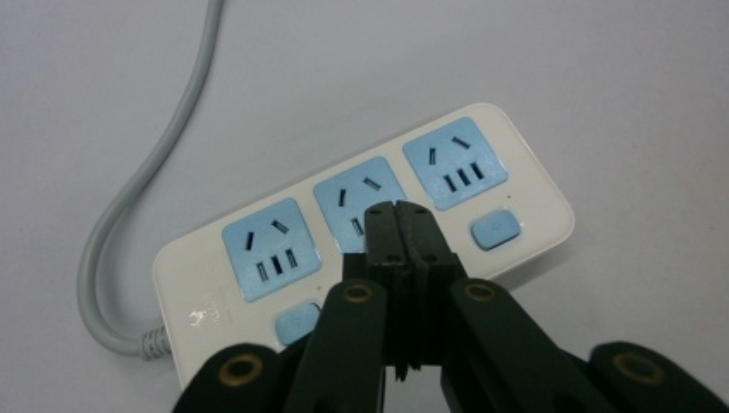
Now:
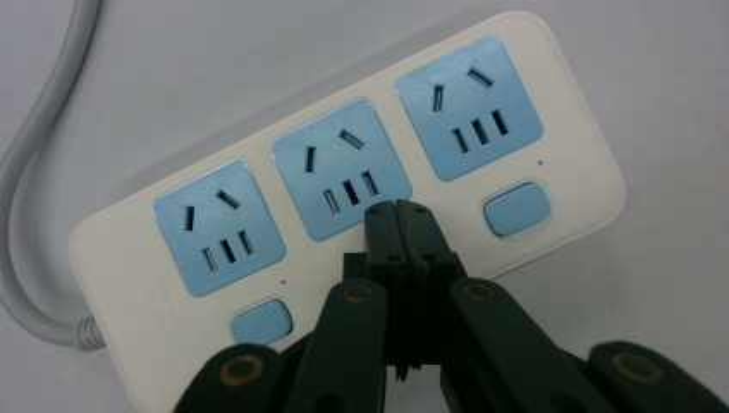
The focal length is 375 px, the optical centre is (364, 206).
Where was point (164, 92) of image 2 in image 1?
[230, 164]
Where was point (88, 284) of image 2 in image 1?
[163, 293]
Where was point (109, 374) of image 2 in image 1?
[152, 395]
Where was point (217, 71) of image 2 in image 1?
[271, 150]
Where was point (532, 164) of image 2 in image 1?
[503, 198]
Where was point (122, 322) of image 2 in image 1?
[186, 324]
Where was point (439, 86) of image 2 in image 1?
[433, 149]
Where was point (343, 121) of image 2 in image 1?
[365, 172]
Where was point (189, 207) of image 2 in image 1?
[250, 232]
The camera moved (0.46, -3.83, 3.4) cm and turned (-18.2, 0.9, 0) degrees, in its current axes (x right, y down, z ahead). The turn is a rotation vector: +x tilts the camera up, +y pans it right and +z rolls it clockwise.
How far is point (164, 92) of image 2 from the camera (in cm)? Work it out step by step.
Match in image 1: (230, 164)
Lens distortion: small
Corrected for the turn = (230, 164) rotated by (18.2, -0.9, 0) degrees = (210, 34)
Disparity in y = 34 − 92 = -58 px
Pixels from centre = 34 − 206 = -172 px
Depth = (focal length × move down − pixels from centre × move ahead) / disparity = (375 × (-3.83) − (-172) × 3.4) / (-58) = (-1436.25 − (-584.8)) / (-58) = -851.45 / (-58) = 14.7 cm
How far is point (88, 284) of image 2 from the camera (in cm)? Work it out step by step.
Match in image 1: (163, 293)
Lens distortion: small
Corrected for the turn = (163, 293) rotated by (18.2, -0.9, 0) degrees = (160, 172)
Disparity in y = 172 − 284 = -112 px
Pixels from centre = 172 − 206 = -34 px
Depth = (focal length × move down − pixels from centre × move ahead) / disparity = (375 × (-3.83) − (-34) × 3.4) / (-112) = (-1436.25 − (-115.6)) / (-112) = -1320.65 / (-112) = 11.8 cm
